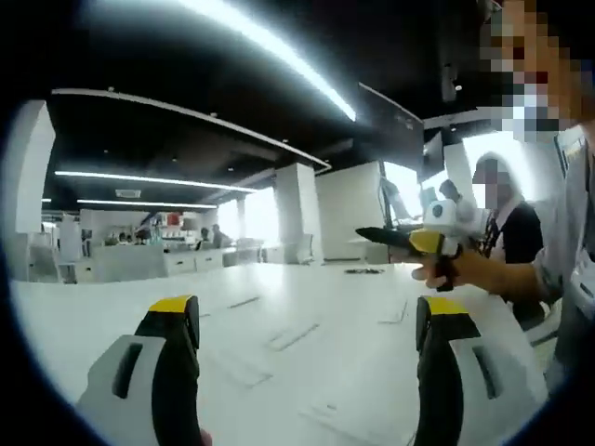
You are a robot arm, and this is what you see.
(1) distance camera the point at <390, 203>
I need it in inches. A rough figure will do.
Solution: 39 in or so.
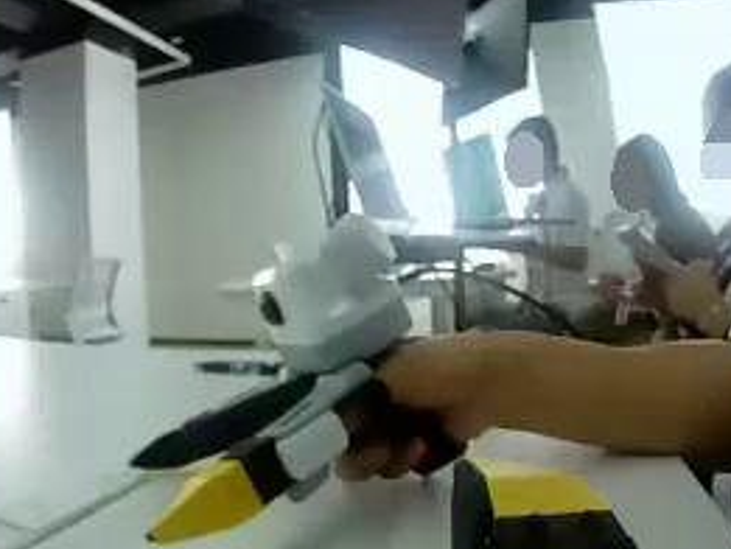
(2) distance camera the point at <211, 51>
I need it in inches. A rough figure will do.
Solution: 187 in or so.
